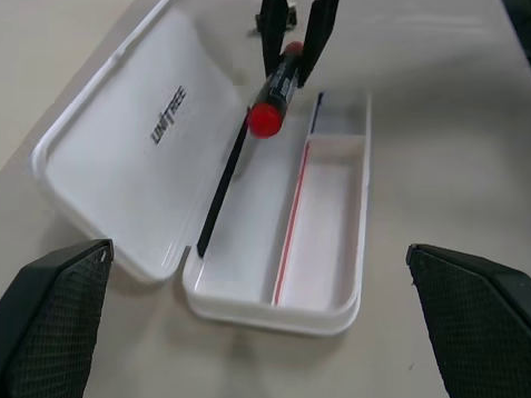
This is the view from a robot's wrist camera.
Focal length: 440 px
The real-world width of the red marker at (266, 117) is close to 0.02 metres.
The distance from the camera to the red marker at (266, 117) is 0.25 metres.
